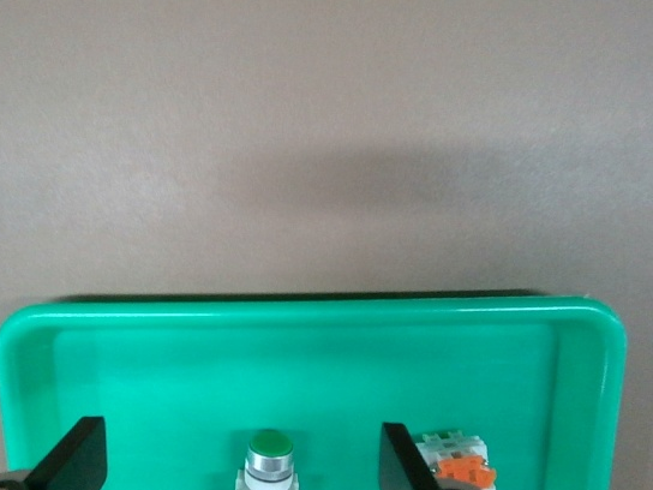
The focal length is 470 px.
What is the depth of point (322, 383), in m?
0.272
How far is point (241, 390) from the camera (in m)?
0.273
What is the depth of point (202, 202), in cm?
25.3
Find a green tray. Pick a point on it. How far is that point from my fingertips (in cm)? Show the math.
Where the fingertips would meet: pixel (243, 448), depth ≈ 16.4 cm
Green tray: pixel (185, 378), depth ≈ 27.1 cm
Forward = object depth - fingertip depth = 27.1 - 16.4 = 10.7 cm
Right of the fingertips ≈ -4.0 cm
Down from the fingertips ≈ -0.1 cm
Total distance = sqrt(forward^2 + right^2 + down^2) = sqrt(10.7^2 + (-4.0)^2 + (-0.1)^2) = 11.4 cm
